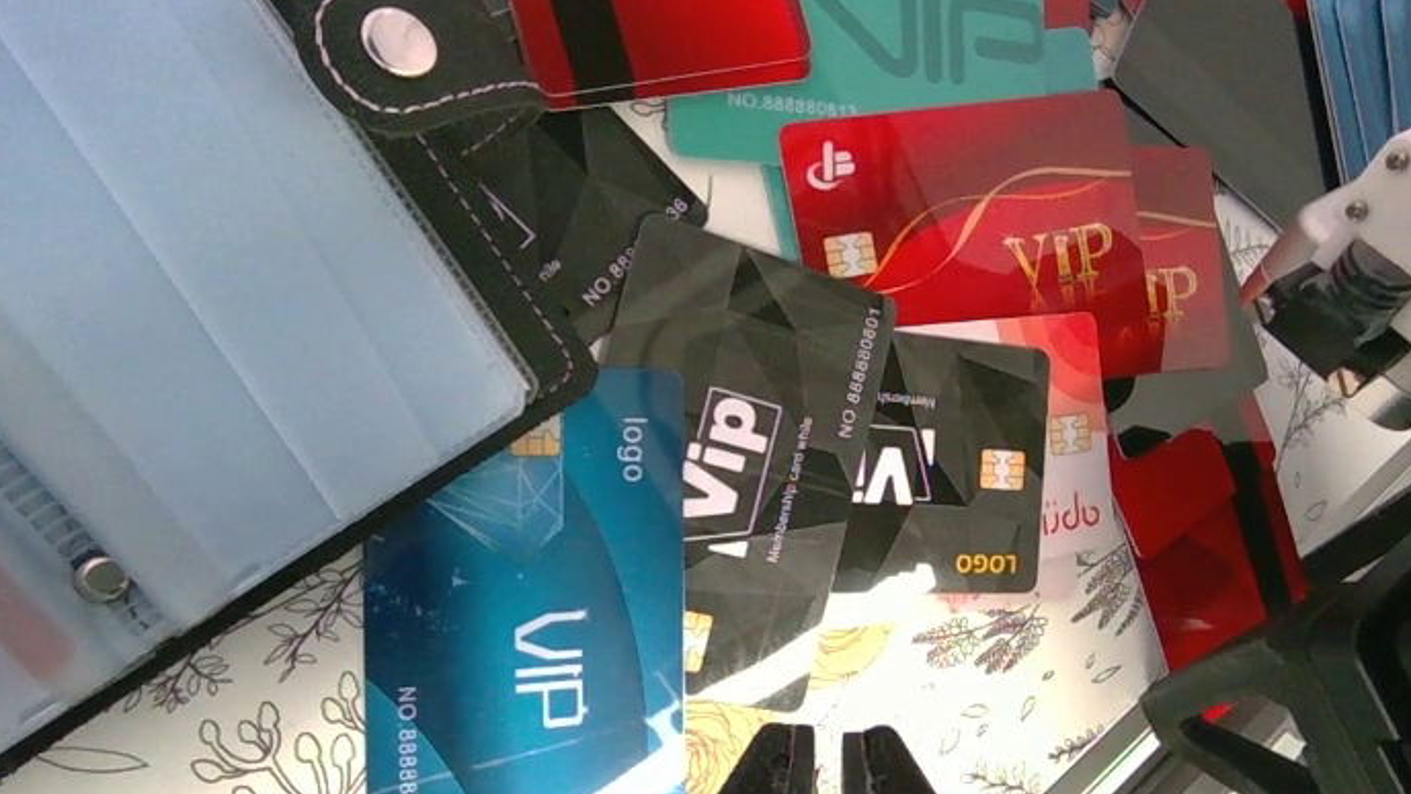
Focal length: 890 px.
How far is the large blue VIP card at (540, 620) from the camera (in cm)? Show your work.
Actual size ≈ 5.3 cm
Edges: (366, 620), (681, 620)
Size in the image = 681 - 366 = 315 px
Depth = focal length * actual size / size in the image = 890 * 5.3 / 315 = 15.0 cm
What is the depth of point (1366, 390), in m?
0.157
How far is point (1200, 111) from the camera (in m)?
0.221
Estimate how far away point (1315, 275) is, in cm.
15.4
